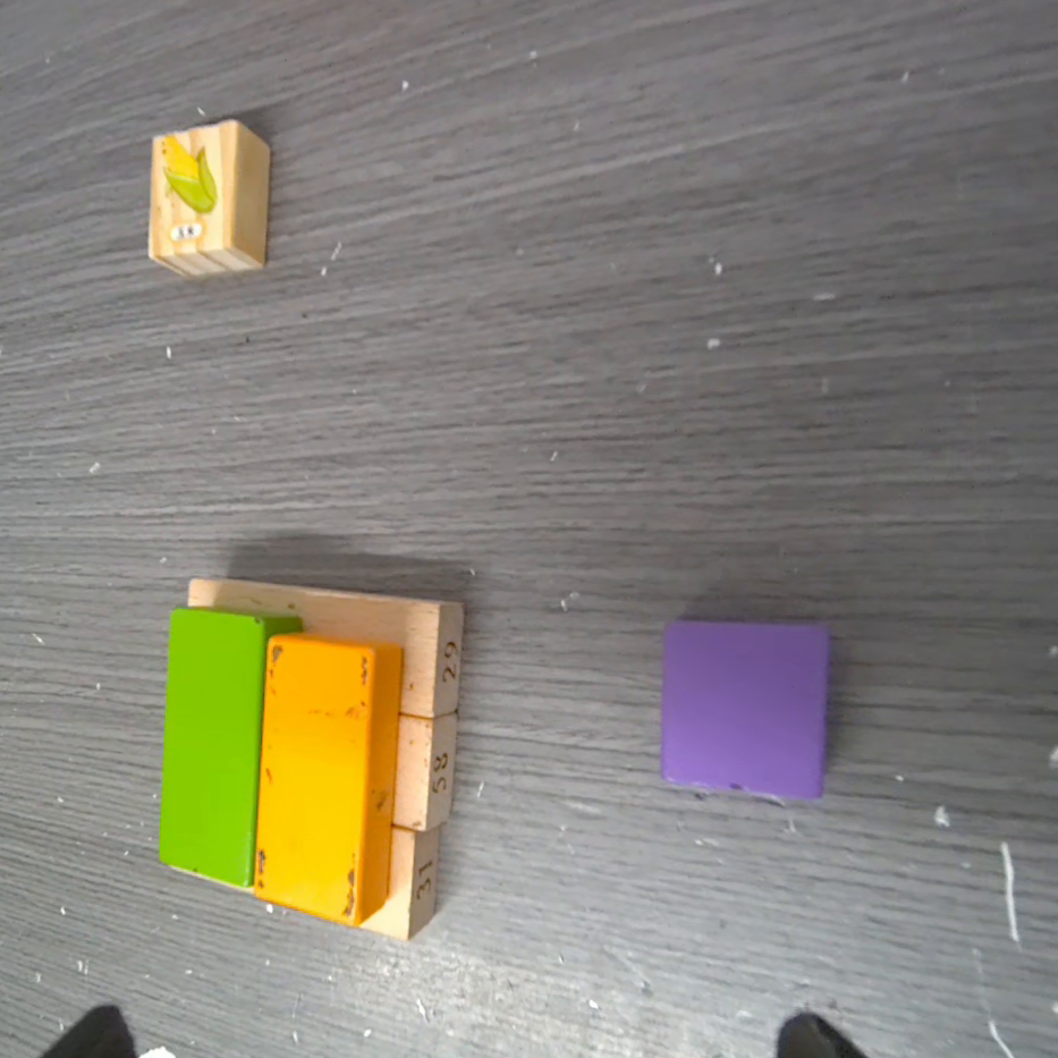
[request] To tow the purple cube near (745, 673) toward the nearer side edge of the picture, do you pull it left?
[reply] No
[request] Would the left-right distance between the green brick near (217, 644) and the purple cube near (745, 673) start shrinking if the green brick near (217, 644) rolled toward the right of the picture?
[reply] Yes
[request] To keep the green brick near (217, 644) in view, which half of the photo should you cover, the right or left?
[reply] Right
